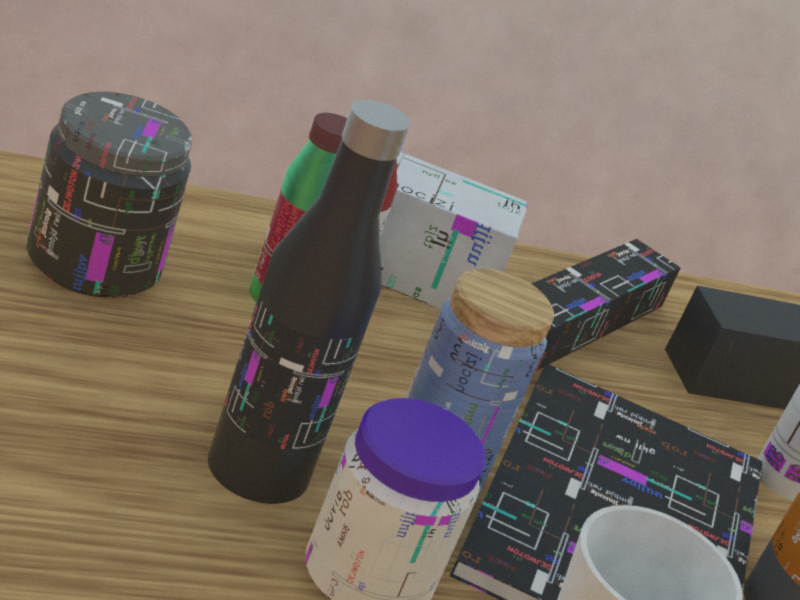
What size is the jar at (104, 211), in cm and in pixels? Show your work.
Actual size ≈ 12.9 cm
Endpoints: (84, 294), (134, 96)
Apparent size = √((134 − 84)² + (294 − 96)²) = 204 px
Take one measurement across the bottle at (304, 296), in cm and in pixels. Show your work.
Actual size ≈ 5.8 cm
Endpoints: (263, 283), (369, 319)
Apparent size = √((369 − 263)² + (319 − 283)²) = 112 px
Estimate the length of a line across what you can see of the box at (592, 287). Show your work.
Actual size ≈ 5.6 cm
Endpoints: (580, 263), (613, 330)
Apparent size = √((613 − 580)² + (330 − 263)²) = 75 px
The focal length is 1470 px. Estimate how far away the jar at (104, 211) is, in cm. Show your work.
Depth = focal length × actual size / apparent size = 1470 × 12.9 / 204 = 93.0 cm
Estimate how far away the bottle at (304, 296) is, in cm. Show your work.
Depth = focal length × actual size / apparent size = 1470 × 5.8 / 112 = 76.1 cm
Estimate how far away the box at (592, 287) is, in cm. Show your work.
Depth = focal length × actual size / apparent size = 1470 × 5.6 / 75 = 109.8 cm
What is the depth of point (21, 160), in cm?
103.2
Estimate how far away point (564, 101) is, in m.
1.439
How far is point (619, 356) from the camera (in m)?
1.069
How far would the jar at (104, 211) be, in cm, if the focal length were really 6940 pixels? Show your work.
Depth = focal length × actual size / apparent size = 6940 × 12.9 / 204 = 438.9 cm
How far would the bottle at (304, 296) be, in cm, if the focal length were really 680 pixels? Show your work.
Depth = focal length × actual size / apparent size = 680 × 5.8 / 112 = 35.2 cm
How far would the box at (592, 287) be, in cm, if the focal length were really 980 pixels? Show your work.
Depth = focal length × actual size / apparent size = 980 × 5.6 / 75 = 73.2 cm
